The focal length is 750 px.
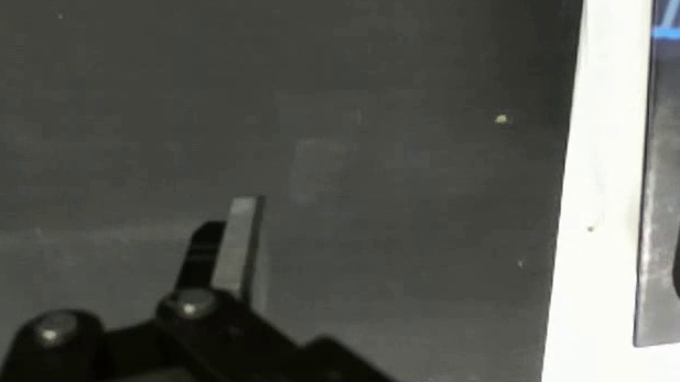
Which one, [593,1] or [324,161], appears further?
[324,161]

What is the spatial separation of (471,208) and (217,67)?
93 millimetres

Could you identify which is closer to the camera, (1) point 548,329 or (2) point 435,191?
(2) point 435,191

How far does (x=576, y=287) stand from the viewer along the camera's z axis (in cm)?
26.8

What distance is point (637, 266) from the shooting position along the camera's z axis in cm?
19.4

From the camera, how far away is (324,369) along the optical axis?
0.10 metres

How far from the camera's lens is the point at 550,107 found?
218mm

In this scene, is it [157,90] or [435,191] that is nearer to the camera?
[157,90]

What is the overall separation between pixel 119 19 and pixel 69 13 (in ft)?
0.04

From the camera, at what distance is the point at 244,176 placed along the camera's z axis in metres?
0.23

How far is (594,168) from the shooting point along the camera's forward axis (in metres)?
0.23

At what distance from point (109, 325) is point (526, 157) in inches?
6.24

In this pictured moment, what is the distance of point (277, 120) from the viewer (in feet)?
0.72

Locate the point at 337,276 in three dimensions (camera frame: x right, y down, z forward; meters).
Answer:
(-0.001, 0.029, 0.261)

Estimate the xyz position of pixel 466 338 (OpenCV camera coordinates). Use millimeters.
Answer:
(47, 54, 284)

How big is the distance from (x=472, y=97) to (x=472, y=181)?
3.1 cm

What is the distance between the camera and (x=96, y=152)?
22.6cm
